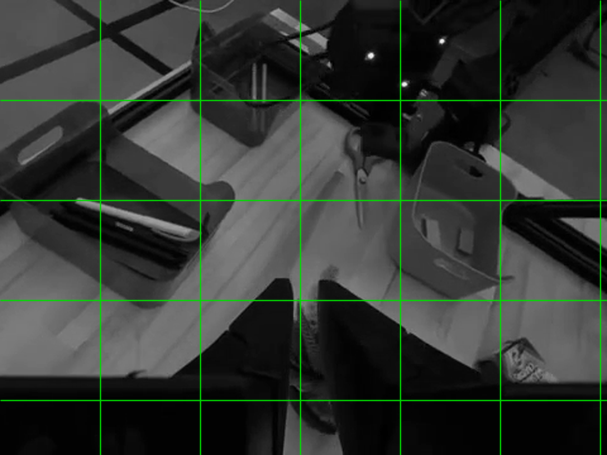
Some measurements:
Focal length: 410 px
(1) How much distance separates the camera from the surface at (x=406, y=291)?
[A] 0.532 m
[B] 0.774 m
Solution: [A] 0.532 m
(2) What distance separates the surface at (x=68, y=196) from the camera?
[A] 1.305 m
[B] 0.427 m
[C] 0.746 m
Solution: [B] 0.427 m
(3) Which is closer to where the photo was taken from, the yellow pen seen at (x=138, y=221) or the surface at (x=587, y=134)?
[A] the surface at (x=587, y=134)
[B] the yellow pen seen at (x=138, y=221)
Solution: [B] the yellow pen seen at (x=138, y=221)
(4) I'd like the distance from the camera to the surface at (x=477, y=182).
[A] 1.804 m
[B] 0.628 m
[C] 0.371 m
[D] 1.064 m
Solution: [B] 0.628 m
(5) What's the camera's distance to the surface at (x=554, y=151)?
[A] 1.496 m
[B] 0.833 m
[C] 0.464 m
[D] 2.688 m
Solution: [D] 2.688 m
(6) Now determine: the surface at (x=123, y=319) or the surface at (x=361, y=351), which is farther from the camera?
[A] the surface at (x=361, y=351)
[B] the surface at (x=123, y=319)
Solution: [B] the surface at (x=123, y=319)
